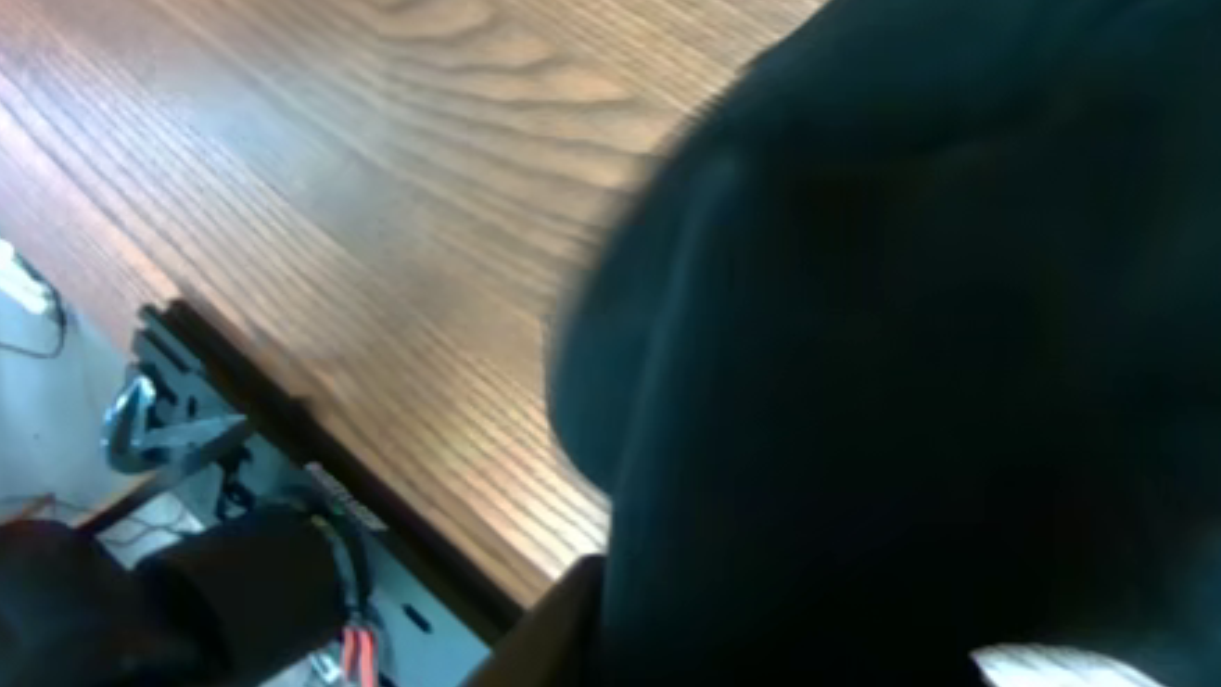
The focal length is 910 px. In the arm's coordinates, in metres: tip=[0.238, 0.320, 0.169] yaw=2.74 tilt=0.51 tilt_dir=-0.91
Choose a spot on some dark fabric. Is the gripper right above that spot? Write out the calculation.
Dark fabric: pixel (1088, 349)
Where the gripper would land: (1001, 308)
Error right in the picture: about 0.021 m
Error up in the picture: about -0.009 m
Picture right, in the arm's axes = (cos(yaw), sin(yaw)) = (cos(2.74), sin(2.74)) = (-0.920, 0.391)
Picture up, in the arm's axes = (-sin(yaw), cos(yaw)) = (-0.391, -0.920)
Move = error right * picture right + error up * picture up = 0.021 * (-0.920, 0.391) + (-0.009) * (-0.391, -0.920) = (-0.016, 0.016) m
Target = tip + move = (0.238, 0.320) + (-0.016, 0.016) = (0.222, 0.336) m
Distance to move = sqrt((-0.016)^2 + 0.016^2) = 0.023 m
Lined up (within 0.02 m)? 0.023 >= 0.02, so no
